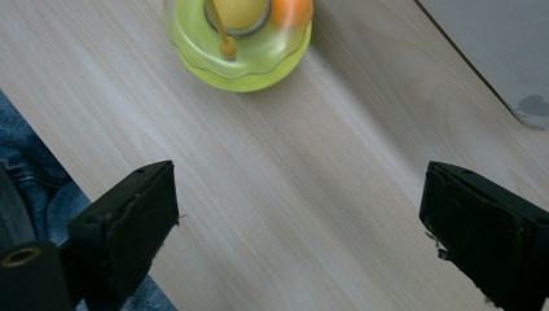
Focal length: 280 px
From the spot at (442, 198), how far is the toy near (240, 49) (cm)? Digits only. 12.6
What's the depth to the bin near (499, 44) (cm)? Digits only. 16.8
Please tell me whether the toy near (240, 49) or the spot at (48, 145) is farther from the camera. spot at (48, 145)
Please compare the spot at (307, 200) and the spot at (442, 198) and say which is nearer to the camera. spot at (442, 198)
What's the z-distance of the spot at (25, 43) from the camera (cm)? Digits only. 21.7
